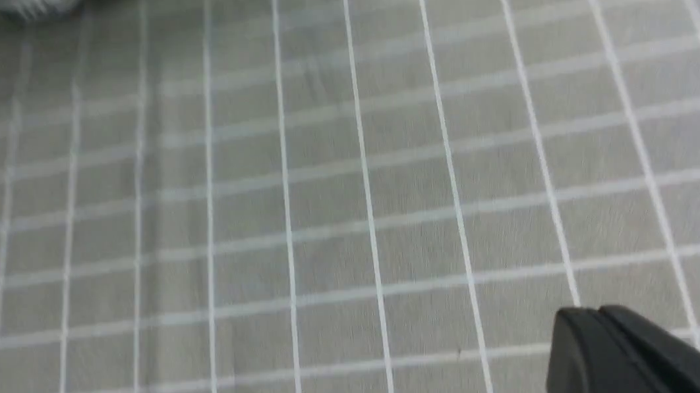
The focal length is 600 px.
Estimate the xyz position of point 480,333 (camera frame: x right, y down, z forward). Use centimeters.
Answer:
(6.5, 6.9, 29.9)

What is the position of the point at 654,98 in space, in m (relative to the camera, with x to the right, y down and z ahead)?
(0.160, -0.051, 0.317)

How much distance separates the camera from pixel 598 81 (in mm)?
327

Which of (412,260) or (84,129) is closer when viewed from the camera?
(412,260)

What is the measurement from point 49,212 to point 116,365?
110 millimetres

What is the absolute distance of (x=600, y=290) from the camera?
29.2 cm

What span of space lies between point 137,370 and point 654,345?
0.30 metres

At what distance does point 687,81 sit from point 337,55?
193 millimetres

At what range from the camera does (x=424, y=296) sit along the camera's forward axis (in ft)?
1.02

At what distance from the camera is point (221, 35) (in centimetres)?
39.8

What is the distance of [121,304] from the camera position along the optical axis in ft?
1.14

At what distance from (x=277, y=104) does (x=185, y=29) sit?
3.76 inches

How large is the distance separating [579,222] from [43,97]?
0.35 m

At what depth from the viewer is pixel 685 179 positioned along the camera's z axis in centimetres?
29.9

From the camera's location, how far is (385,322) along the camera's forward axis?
1.019ft

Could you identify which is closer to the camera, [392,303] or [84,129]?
[392,303]

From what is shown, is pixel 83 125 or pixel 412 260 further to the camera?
pixel 83 125

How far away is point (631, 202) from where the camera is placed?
30.1 centimetres

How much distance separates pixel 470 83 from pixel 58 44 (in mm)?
294

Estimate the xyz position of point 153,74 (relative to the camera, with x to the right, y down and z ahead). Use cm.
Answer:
(-13.0, -8.2, 39.9)

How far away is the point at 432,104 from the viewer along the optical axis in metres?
0.34
